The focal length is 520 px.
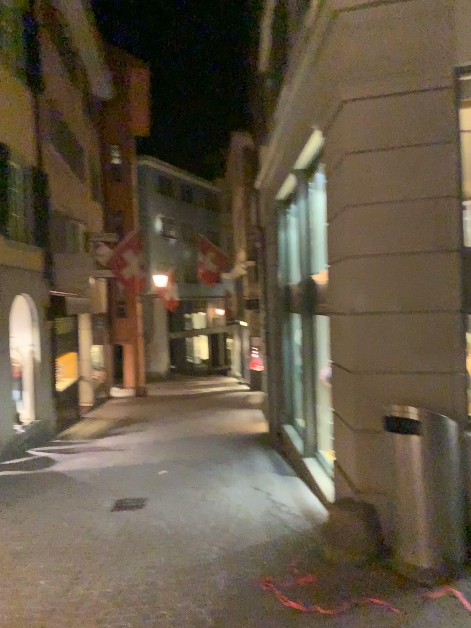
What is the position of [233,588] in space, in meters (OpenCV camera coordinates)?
(-0.01, 1.99, 3.68)

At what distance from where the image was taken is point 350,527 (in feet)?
13.1

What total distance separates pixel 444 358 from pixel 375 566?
64.4 inches

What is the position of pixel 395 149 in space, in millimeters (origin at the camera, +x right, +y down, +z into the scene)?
(1258, -1234, 4086)

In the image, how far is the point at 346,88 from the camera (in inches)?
166

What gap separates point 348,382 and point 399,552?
4.32 feet

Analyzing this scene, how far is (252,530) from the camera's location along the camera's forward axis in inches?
189

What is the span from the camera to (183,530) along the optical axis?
4.95 m

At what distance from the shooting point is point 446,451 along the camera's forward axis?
12.0 feet

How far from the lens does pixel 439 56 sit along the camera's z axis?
3.94 metres

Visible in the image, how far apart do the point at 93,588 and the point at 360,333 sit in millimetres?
2811

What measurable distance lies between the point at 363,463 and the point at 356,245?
1.78 meters

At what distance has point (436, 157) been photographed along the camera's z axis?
4004 millimetres

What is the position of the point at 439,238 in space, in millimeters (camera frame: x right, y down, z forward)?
(1578, -533, 4020)

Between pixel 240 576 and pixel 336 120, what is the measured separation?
3.64 metres

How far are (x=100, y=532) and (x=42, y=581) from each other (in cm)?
103

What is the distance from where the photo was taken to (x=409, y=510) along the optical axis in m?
3.58

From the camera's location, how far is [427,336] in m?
4.05
